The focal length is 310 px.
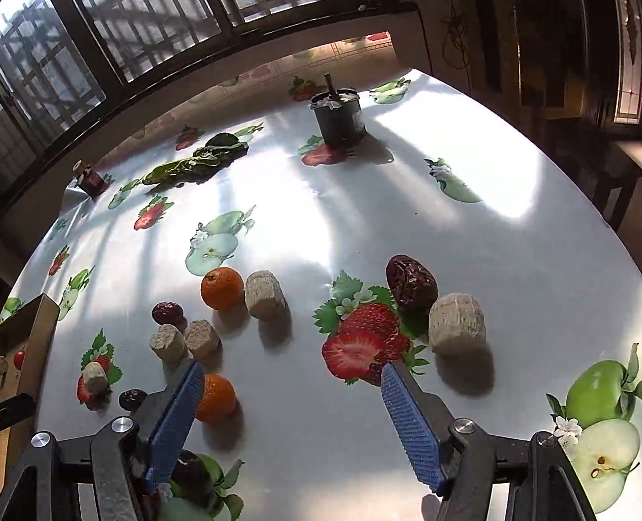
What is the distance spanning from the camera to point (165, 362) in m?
0.22

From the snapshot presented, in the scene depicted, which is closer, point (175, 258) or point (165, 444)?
point (165, 444)

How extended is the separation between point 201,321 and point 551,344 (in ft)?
0.81

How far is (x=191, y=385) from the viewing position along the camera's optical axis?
92 millimetres

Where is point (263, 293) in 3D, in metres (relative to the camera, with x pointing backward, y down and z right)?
(-0.208, 0.022, -0.040)

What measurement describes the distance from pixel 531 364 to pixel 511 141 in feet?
0.64

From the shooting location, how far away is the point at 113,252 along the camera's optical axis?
14.27 inches

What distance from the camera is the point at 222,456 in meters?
0.16

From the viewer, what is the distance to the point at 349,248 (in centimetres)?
24.8

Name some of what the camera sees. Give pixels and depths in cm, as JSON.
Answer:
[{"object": "dark can", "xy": [339, 118], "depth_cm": 33.6}, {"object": "date", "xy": [411, 283], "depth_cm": 18.2}, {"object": "big beige chunk", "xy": [457, 323], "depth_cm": 15.0}, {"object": "orange", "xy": [217, 399], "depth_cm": 16.6}]

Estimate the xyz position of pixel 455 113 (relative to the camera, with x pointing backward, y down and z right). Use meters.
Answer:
(-0.307, -0.175, 0.162)

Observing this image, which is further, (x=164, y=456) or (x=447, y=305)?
(x=447, y=305)

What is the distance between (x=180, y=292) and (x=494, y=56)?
4.487 feet

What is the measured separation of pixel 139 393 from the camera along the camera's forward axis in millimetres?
188

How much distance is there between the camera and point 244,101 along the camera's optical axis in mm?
555

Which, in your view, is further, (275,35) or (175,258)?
(275,35)

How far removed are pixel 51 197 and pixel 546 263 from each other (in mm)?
1976

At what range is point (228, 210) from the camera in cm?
33.6
